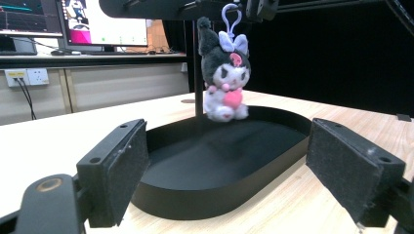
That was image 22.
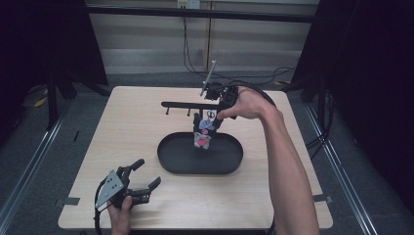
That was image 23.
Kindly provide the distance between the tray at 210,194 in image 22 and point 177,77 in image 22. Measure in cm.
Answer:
about 153.2 cm
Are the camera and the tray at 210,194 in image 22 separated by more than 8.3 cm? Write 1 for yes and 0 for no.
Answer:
1
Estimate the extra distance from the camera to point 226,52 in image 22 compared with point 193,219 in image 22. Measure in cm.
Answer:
about 9.4 cm
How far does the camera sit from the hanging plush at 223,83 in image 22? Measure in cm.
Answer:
about 27.4 cm
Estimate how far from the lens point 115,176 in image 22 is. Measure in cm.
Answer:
about 6.9 cm
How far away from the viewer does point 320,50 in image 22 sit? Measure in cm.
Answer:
about 80.6 cm
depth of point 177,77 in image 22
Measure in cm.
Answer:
about 163.9 cm
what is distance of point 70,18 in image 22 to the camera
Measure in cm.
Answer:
about 146.9 cm
